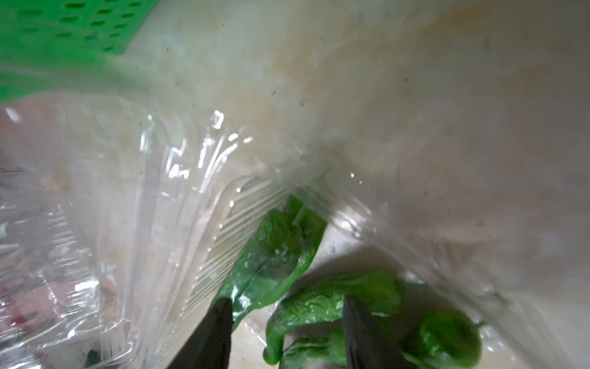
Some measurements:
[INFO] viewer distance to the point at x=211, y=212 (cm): 15.4
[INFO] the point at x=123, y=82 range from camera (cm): 14.8
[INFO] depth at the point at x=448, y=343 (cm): 9.4
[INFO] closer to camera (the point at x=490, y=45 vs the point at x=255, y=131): point at x=490, y=45
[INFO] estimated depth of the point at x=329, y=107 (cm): 10.3
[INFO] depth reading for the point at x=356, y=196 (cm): 11.1
